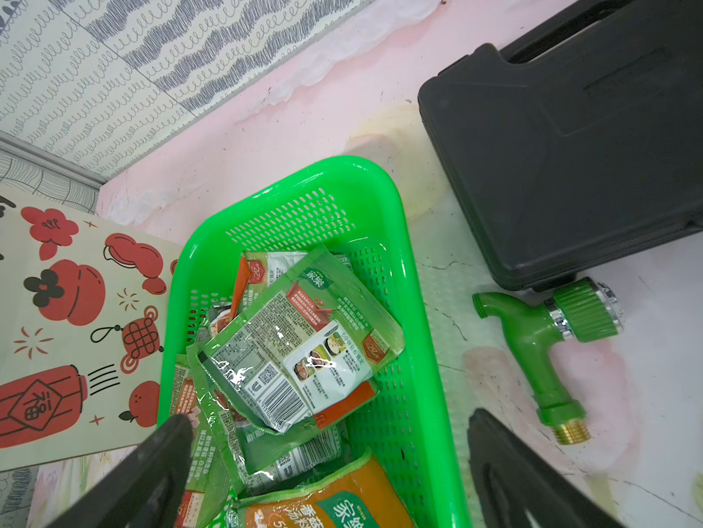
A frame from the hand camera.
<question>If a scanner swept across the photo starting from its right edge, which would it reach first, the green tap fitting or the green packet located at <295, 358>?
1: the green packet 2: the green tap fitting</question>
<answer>2: the green tap fitting</answer>
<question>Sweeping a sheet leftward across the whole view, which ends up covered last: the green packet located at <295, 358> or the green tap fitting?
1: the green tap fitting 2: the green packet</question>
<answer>2: the green packet</answer>
